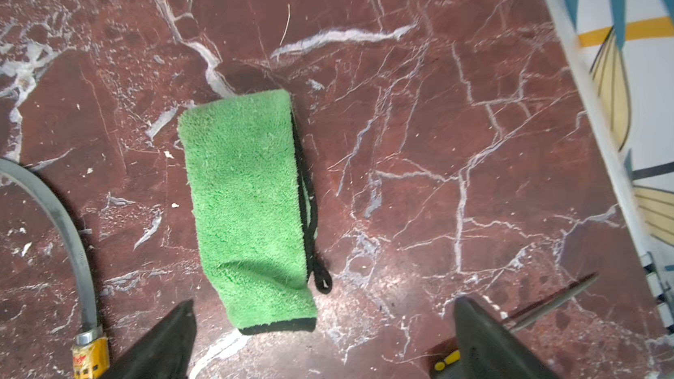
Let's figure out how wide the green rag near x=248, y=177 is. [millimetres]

88mm

